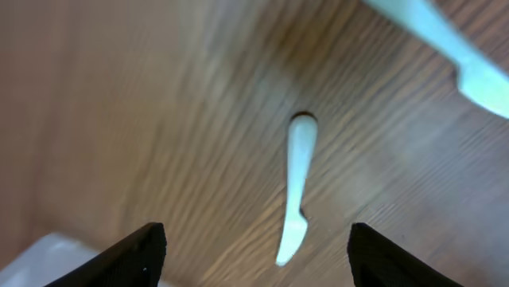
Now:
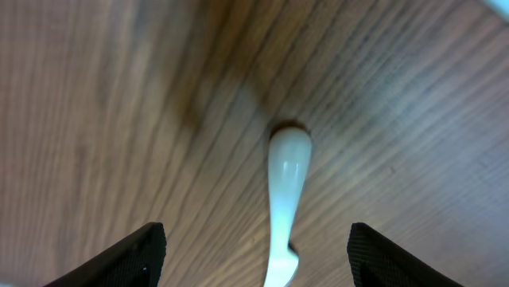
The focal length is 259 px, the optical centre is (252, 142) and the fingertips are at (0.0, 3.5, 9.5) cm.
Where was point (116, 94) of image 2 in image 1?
[192, 88]
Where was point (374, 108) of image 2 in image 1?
[360, 103]
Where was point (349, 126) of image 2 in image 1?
[344, 115]
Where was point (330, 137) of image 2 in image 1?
[331, 123]
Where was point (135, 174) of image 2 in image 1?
[194, 148]
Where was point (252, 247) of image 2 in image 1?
[272, 212]
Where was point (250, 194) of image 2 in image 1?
[274, 166]
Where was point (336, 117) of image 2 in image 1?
[335, 109]
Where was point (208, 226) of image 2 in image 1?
[240, 193]
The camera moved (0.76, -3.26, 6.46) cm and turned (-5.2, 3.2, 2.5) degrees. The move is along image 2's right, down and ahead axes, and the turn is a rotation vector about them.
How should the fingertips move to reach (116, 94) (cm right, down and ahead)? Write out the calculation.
Match in image 1: (192, 88)
Lens distortion: small
Corrected for the turn = (192, 88) rotated by (5.2, -3.2, -2.5) degrees = (172, 65)
Shift in x = 172 - 116 = 56 px
Pixels from centre = 172 - 252 = -80 px
Depth = (focal length * move right - pixels from centre * move ahead) / shift = (259 * 0.76 - (-80) * 6.46) / 56 = (196.84 - (-516.8)) / 56 = 713.64 / 56 = 12.7 cm
Right of the camera = (x - centre x) * depth / focal length = (116 - 252) * 12.7 / 259 = -6.7 cm
Down from the camera = (y - centre y) * depth / focal length = (94 - 142) * 12.7 / 259 = -2.4 cm
From the fingertips = (right, down, depth) - fingertips = (-6.7, -2.4, 12.7) - (0.0, 3.5, 9.5) = (-6.7, -5.9, 3.2) cm
Is that point where the fingertips would close? no
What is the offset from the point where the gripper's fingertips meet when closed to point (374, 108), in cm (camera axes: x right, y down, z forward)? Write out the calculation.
Match in image 1: (360, 103)
Lens distortion: small
Corrected for the turn = (360, 103) rotated by (5.2, -3.2, -2.5) degrees = (343, 75)
Shift in y = 75 - 108 = -33 px
Pixels from centre = 75 - 142 = -67 px
Depth = (focal length * move down - pixels from centre * move ahead) / shift = (259 * (-3.26) - (-67) * 6.46) / (-33) = (-844.34 - (-432.82)) / (-33) = -411.52 / (-33) = 12.5 cm
Right of the camera = (x - centre x) * depth / focal length = (374 - 252) * 12.5 / 259 = 5.9 cm
Down from the camera = (y - centre y) * depth / focal length = (108 - 142) * 12.5 / 259 = -1.6 cm
From the fingertips = (right, down, depth) - fingertips = (5.9, -1.6, 12.5) - (0.0, 3.5, 9.5) = (5.9, -5.1, 3.0) cm
Is that point where the fingertips would close? no
